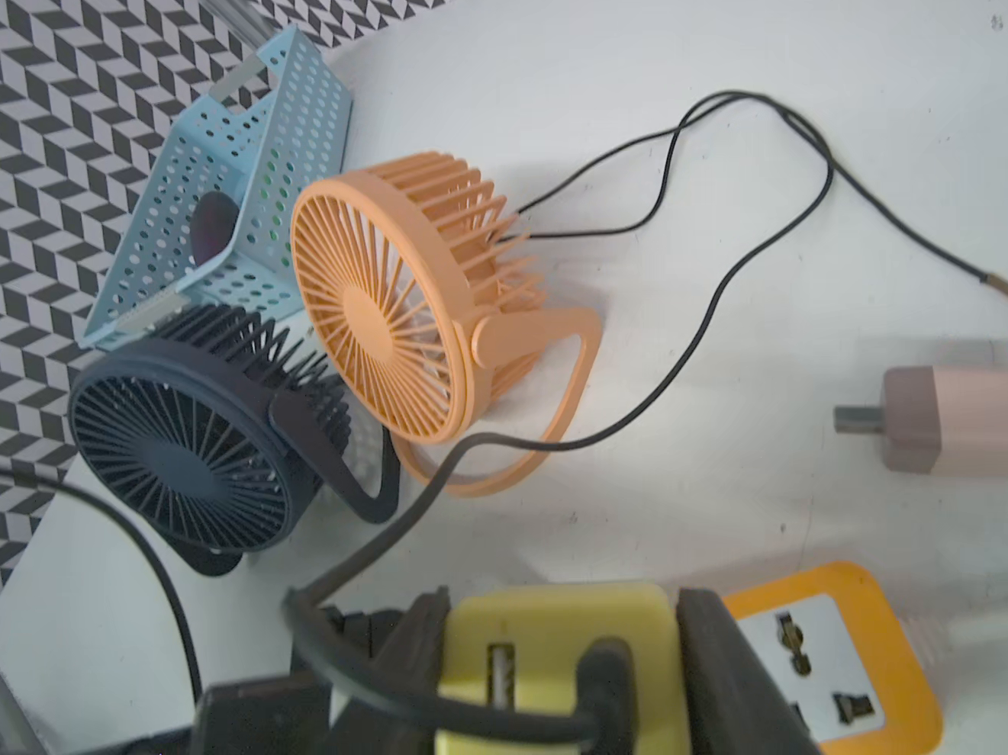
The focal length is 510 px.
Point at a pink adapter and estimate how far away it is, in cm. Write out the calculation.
Position in the image: (976, 419)
Edge pixels: (979, 478), (980, 367)
Apparent size = √((980 − 979)² + (478 − 367)²) = 111 px
Real size ≈ 3.6 cm
Depth = focal length × real size ÷ apparent size = 510 × 3.6 ÷ 111 = 16.5 cm
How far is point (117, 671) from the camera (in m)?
0.35
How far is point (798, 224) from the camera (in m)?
0.25
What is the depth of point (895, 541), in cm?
18.2
